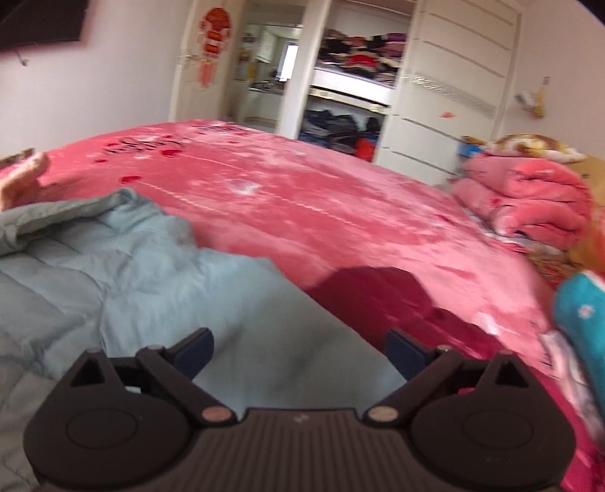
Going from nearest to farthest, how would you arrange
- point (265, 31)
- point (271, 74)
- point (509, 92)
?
1. point (509, 92)
2. point (265, 31)
3. point (271, 74)

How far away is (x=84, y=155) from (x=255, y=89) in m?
4.50

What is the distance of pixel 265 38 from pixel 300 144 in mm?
3956

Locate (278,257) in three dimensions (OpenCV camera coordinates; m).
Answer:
(-0.030, -0.011, 0.387)

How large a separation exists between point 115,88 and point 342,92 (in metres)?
1.72

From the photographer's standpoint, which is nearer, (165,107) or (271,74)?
(165,107)

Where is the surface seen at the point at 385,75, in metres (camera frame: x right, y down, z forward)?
(0.657, -1.481, 1.786)

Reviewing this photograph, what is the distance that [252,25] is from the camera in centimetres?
312.1

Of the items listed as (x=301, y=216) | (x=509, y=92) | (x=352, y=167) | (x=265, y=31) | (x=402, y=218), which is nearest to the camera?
(x=301, y=216)

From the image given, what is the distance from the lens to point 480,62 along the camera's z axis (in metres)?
1.40

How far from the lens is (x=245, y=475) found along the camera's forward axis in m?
0.04

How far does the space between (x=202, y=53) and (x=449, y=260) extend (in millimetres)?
2644

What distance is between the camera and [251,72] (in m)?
3.73

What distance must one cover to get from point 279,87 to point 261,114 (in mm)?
572

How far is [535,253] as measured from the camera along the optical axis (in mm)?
668

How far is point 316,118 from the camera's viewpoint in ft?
7.08

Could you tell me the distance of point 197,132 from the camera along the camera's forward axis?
3.401 ft

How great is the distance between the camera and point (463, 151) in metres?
1.69

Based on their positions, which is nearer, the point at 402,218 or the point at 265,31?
the point at 402,218

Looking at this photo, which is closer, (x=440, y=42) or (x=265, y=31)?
(x=440, y=42)

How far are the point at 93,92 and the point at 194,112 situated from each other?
114.8cm

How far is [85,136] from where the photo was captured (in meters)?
1.35

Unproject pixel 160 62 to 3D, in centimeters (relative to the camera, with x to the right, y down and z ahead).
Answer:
(-112.8, -163.1, 163.0)
